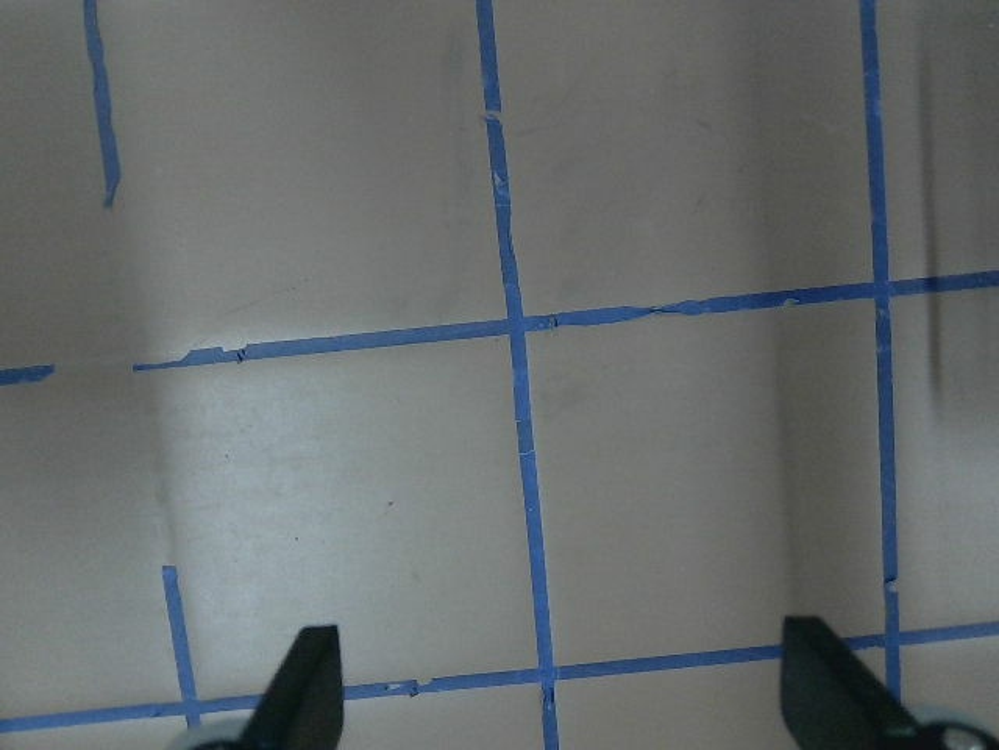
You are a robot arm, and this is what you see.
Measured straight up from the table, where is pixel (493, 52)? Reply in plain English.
It's 0.0 centimeters up.
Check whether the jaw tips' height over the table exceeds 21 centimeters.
Yep
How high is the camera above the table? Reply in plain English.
The camera is at 46.7 centimeters.
